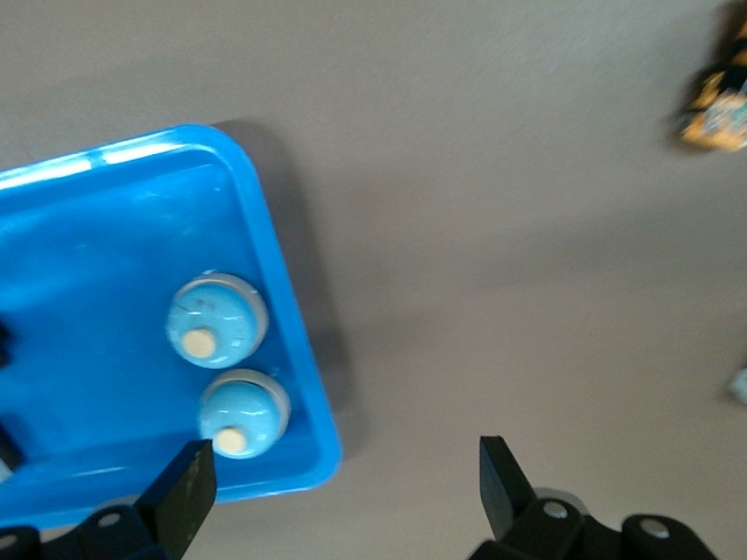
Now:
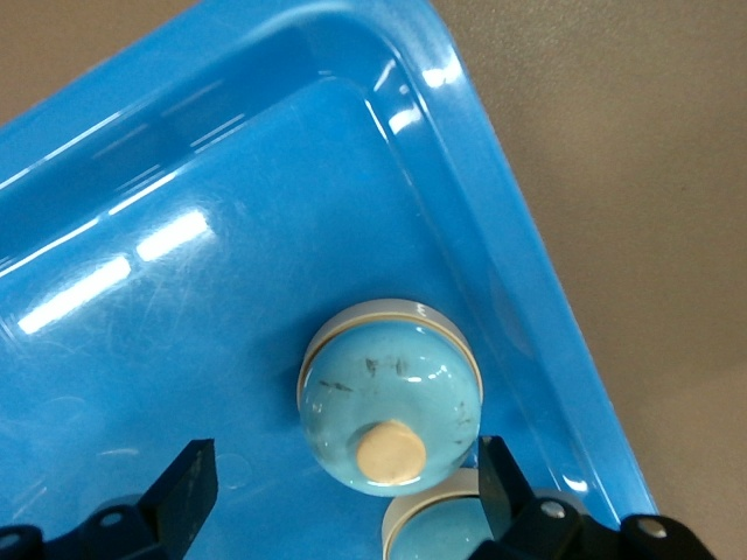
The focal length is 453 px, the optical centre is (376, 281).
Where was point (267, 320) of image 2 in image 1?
[165, 269]
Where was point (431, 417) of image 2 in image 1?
[222, 332]
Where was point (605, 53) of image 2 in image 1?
[350, 183]
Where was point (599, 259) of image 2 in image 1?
[338, 280]
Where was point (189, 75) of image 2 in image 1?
[138, 160]
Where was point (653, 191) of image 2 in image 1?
[367, 253]
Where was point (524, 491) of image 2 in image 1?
on the gripper
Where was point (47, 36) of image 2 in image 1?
[80, 105]
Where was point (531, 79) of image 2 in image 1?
[314, 186]
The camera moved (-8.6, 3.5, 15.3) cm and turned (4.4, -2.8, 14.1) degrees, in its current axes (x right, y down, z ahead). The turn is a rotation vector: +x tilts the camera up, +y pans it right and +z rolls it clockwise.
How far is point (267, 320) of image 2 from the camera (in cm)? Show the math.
In image 1: (165, 269)
Lens distortion: small
With the camera's turn undone = (165, 269) rotated by (-4.4, 2.8, -14.1) degrees = (198, 352)
Parallax in x = 198 - 267 = -69 px
Pixels from centre = 198 - 376 = -178 px
Depth = (focal length × move right - pixels from centre × move ahead) / parallax = (453 × (-8.6) - (-178) × 15.3) / (-69) = (-3895.8 - (-2723.4)) / (-69) = -1172.4 / (-69) = 17.0 cm
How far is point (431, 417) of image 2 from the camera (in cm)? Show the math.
In image 1: (222, 332)
Lens distortion: small
With the camera's turn undone = (222, 332) rotated by (-4.4, 2.8, -14.1) degrees = (265, 400)
Parallax in x = 265 - 431 = -166 px
Pixels from centre = 265 - 376 = -111 px
Depth = (focal length × move right - pixels from centre × move ahead) / parallax = (453 × (-8.6) - (-111) × 15.3) / (-166) = (-3895.8 - (-1698.3)) / (-166) = -2197.5 / (-166) = 13.2 cm
